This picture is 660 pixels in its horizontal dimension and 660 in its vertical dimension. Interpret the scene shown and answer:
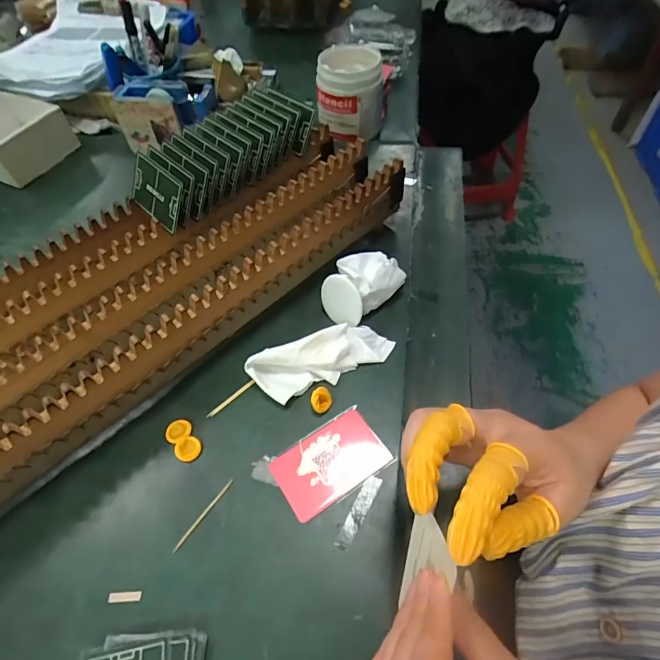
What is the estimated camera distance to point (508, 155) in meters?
1.383

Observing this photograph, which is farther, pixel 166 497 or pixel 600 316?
pixel 600 316

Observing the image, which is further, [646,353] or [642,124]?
[642,124]

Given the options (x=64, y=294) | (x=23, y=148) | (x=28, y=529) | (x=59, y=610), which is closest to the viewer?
(x=59, y=610)

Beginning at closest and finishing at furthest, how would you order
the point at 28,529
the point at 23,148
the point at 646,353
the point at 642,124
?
the point at 28,529
the point at 23,148
the point at 646,353
the point at 642,124

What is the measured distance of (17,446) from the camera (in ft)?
0.952

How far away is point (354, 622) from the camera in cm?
27.4

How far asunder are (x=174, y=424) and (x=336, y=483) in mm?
148

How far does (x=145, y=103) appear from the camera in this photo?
0.525 metres

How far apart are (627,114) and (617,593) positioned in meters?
2.330

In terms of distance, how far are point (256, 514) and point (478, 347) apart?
1.078m

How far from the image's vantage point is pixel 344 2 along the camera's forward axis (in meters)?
0.849

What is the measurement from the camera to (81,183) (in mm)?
589

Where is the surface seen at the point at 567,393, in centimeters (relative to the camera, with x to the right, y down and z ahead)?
(67.1, 17.9, 117.3)

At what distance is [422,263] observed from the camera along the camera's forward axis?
1.553ft

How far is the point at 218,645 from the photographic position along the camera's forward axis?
0.876 ft

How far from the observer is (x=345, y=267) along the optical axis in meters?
0.402

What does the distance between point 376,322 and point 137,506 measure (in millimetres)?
257

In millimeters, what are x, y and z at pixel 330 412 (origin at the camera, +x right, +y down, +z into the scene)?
(1, 71, 358)

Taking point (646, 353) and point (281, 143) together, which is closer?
point (281, 143)

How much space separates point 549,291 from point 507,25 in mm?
777

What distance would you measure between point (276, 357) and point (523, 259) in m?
1.337

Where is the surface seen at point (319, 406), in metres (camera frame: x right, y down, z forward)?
(-0.009, 0.066, 0.358)
